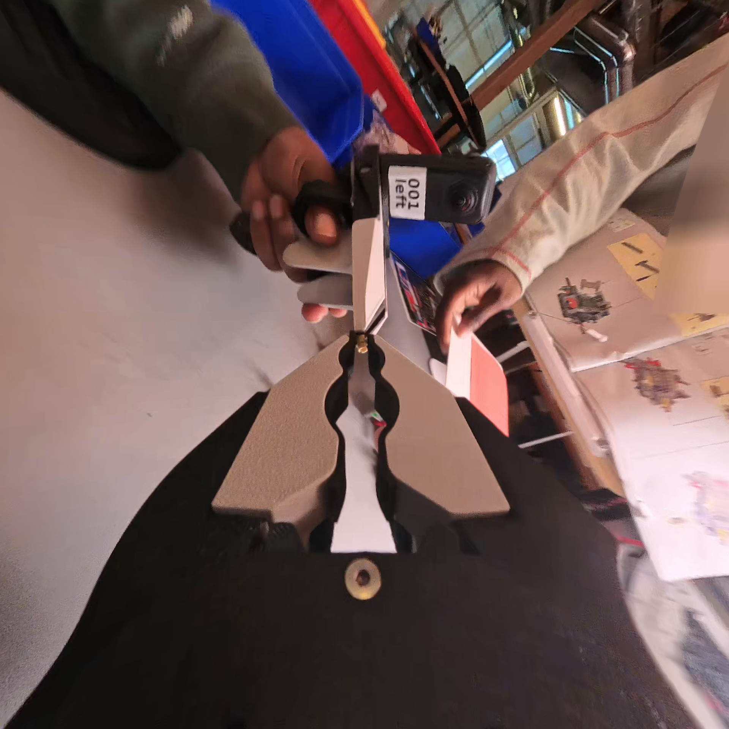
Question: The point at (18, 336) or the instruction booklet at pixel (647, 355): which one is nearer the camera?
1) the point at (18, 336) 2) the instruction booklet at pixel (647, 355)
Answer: 1)

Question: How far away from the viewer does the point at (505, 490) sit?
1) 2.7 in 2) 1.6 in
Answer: 1)

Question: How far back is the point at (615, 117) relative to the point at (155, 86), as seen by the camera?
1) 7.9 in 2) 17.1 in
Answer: 1)

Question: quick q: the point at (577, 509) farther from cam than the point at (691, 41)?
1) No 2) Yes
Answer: 1)

